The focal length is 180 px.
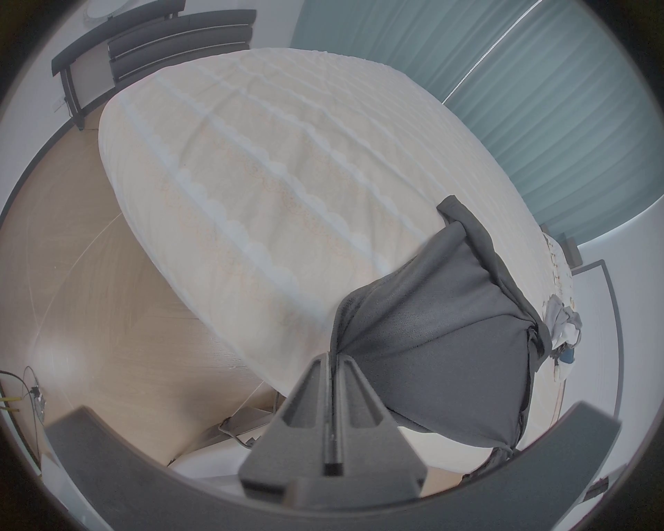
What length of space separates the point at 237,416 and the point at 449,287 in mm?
540

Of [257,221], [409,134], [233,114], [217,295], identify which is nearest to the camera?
[217,295]

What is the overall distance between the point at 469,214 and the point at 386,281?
0.588 feet

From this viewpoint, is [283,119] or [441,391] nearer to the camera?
[441,391]

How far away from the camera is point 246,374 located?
45.1 cm

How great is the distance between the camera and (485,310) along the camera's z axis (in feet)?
0.64

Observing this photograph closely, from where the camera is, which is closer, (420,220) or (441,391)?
(441,391)

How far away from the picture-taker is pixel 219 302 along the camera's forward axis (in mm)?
124

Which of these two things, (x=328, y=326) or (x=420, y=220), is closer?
(x=328, y=326)

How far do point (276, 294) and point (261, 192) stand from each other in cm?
9.4

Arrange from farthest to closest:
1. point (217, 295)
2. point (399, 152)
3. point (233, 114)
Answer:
1. point (399, 152)
2. point (233, 114)
3. point (217, 295)

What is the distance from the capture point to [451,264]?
19.8cm

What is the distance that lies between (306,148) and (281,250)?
133mm

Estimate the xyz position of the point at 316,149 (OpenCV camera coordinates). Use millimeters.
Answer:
(-17, -138, 192)

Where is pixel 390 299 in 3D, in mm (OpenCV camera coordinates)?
(50, 29, 147)

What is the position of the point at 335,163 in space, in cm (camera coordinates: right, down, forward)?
(0.5, -12.0, 19.5)

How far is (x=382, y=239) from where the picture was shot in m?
0.18

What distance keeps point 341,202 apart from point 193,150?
0.551 feet

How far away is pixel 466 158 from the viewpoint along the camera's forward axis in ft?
1.36

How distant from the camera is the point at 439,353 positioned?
162 millimetres

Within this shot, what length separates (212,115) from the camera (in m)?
0.15

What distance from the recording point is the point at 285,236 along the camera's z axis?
0.490 feet

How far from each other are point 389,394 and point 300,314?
10.6 centimetres
